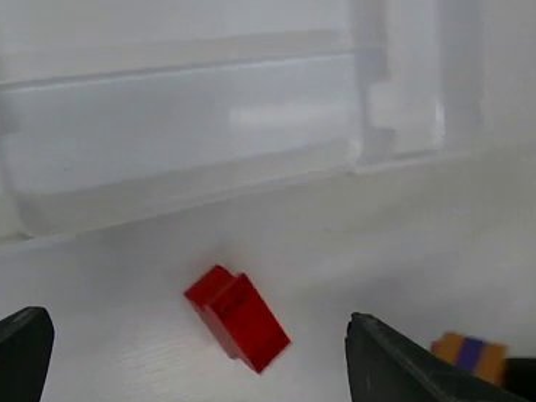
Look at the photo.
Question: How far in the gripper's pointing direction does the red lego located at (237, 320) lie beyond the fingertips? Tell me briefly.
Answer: About 4.6 inches, forward only.

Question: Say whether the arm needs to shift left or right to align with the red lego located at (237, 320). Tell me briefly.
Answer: Right for the red lego located at (237, 320).

